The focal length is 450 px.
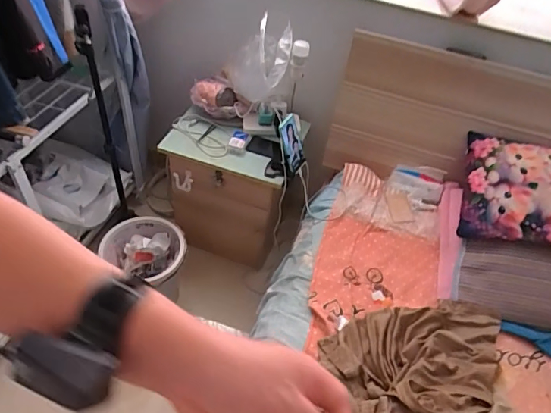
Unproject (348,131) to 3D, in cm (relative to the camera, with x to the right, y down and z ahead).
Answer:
(24.9, -25.6, 153.7)

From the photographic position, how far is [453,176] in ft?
4.628

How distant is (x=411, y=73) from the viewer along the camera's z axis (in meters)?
1.376

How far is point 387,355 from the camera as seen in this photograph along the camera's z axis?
1.027m

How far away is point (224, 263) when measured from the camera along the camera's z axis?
1715 mm

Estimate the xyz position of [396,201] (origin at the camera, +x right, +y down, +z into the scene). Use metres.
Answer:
(0.372, -0.017, 1.386)

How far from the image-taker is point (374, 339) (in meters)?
1.061

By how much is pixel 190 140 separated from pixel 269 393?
4.127 feet

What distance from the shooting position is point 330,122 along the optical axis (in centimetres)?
153.6

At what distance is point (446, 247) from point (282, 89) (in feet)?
2.356

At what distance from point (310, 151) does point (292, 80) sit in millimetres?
283

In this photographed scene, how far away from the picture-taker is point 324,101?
59.29 inches

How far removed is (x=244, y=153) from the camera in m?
1.468

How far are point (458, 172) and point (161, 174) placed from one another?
1304 mm

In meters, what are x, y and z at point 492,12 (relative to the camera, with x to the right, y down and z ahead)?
(0.580, -0.519, 1.196)

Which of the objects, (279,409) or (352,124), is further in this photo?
(352,124)

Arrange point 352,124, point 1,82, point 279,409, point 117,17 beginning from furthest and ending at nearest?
point 352,124 → point 117,17 → point 1,82 → point 279,409

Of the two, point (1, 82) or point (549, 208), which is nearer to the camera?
point (1, 82)

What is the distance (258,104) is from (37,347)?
132.0 cm

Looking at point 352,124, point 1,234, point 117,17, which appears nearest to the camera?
point 1,234

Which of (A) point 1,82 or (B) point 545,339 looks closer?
(A) point 1,82

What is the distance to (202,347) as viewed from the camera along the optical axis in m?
0.307

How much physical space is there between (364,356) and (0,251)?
0.859m
